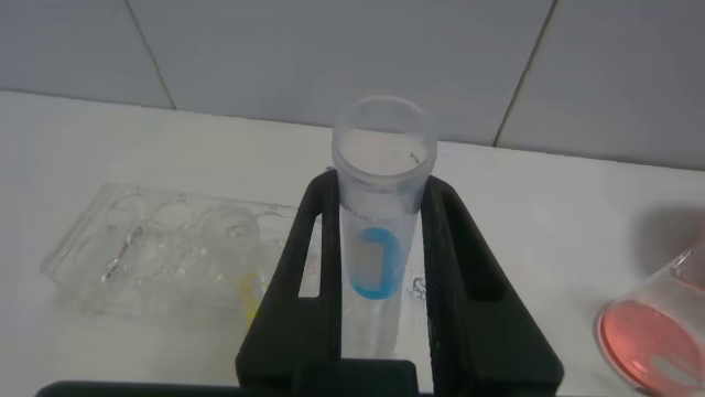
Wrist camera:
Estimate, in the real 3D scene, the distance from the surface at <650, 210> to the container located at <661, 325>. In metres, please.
The real-world distance between the surface at <650, 210> and the container located at <661, 325> is approximately 0.132 metres.
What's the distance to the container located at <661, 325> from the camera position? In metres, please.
Measured from the camera, the container located at <661, 325> is 0.284 metres away.
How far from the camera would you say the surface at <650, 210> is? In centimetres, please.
The surface at <650, 210> lies at roughly 36.0 centimetres from the camera.
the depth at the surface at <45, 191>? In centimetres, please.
The distance from the camera to the surface at <45, 191> is 36.5 centimetres.
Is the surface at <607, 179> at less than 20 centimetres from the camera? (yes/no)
no
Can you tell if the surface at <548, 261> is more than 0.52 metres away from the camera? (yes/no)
no
